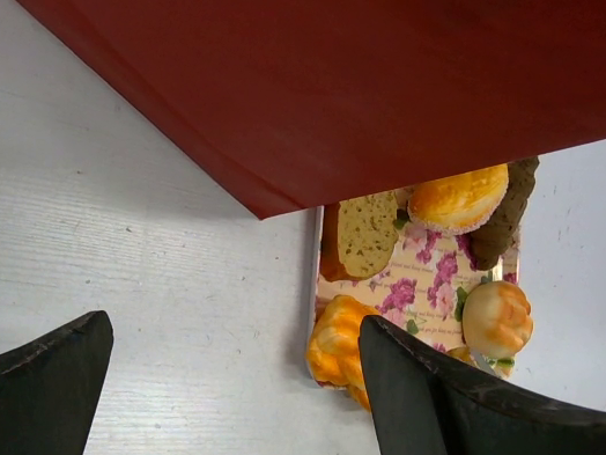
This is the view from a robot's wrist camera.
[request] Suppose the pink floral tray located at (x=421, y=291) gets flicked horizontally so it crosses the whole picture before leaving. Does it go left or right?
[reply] left
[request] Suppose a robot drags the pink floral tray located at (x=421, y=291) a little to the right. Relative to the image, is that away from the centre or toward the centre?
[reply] away from the centre
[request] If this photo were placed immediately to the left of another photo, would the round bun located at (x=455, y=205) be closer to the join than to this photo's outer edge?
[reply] yes
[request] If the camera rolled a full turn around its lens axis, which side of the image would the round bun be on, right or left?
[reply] right
